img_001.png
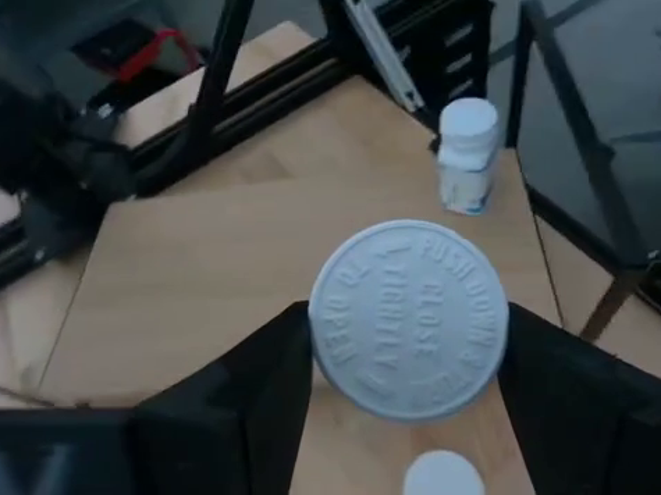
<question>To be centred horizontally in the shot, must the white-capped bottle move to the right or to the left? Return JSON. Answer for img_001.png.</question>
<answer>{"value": "left"}</answer>
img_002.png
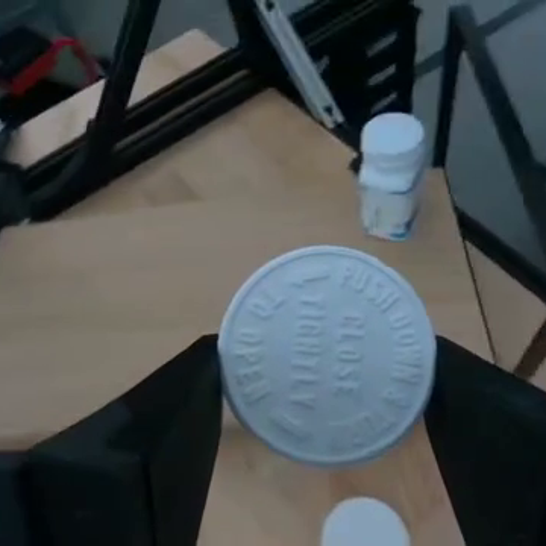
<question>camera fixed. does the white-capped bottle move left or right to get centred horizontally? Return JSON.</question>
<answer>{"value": "left"}</answer>
